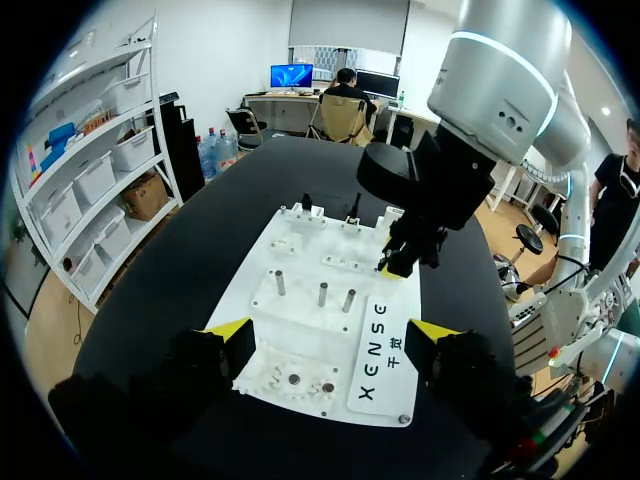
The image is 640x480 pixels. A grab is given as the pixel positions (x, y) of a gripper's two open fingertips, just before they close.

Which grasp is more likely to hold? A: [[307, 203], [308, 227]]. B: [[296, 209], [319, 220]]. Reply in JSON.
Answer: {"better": "A", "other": "slips"}

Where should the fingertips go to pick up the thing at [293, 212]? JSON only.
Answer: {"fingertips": [[290, 207], [325, 223]]}

